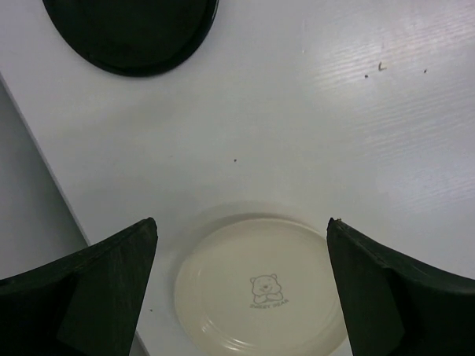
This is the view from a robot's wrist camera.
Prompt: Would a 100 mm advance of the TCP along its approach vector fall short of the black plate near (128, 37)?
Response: Yes

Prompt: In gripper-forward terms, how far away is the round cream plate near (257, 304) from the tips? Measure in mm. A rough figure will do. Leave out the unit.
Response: 45

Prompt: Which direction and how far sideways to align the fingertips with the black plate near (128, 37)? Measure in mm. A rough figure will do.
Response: left 102

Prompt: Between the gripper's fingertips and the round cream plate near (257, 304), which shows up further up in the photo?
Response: The gripper's fingertips

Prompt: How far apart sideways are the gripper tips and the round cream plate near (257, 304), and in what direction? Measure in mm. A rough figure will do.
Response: right 10

